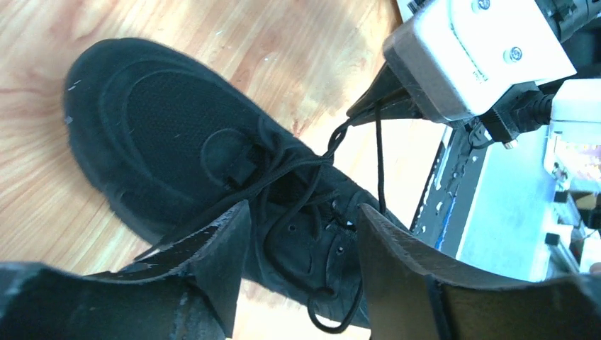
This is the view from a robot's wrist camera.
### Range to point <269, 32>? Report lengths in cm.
24.2cm

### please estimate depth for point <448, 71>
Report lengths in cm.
10.0cm

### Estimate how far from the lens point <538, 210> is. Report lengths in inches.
26.3in

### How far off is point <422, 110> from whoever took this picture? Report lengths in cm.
12.4cm

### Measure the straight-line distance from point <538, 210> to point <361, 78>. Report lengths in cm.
60.6cm

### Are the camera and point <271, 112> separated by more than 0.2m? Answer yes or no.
Yes

